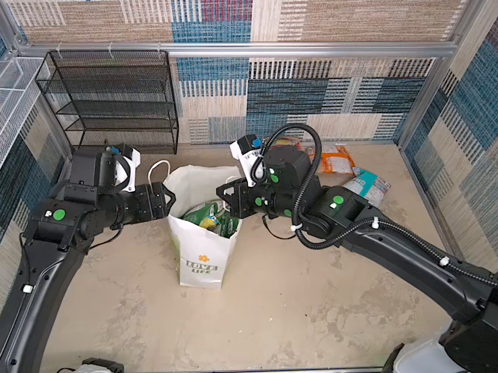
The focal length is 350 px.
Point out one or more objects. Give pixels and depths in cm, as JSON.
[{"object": "black wire mesh shelf", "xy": [110, 101], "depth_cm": 112.9}]
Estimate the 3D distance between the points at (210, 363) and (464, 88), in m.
0.983
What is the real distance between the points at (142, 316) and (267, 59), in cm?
79.3
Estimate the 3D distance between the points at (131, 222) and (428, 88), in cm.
99.2
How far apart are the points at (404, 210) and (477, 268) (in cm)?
66.5
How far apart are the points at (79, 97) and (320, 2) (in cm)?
76.3
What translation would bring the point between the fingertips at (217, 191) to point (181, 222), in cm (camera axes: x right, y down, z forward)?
-7.7, 6.7, 1.5
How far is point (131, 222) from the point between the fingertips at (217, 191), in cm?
18.8
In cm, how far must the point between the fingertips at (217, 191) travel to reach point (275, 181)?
19.1
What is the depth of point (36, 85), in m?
0.876
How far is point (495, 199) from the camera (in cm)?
86.2
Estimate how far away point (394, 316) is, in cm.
86.4
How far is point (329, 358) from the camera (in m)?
0.804
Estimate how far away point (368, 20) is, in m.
0.943
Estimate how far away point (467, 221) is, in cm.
96.2
